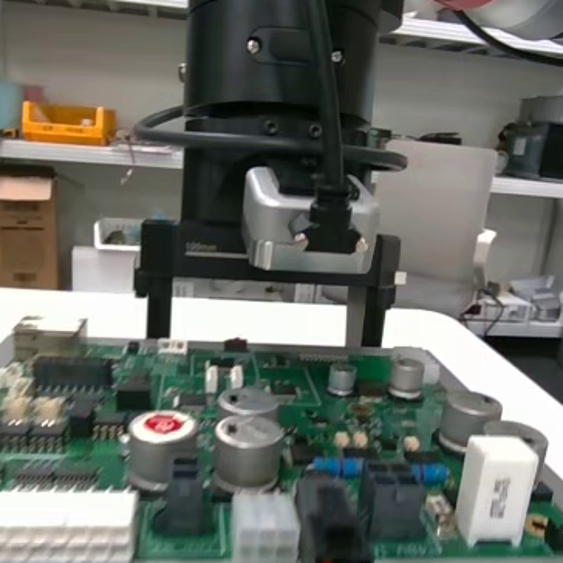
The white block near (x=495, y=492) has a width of 1.7 cm.
